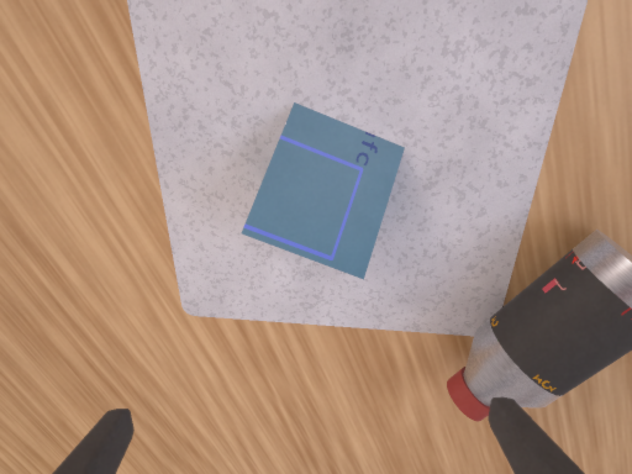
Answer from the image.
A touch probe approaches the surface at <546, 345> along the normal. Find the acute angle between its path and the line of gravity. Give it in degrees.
39°.
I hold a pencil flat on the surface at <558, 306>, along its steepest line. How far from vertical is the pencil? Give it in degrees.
29°.
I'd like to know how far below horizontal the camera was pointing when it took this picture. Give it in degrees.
61°.
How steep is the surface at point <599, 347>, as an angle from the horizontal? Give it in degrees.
5°.
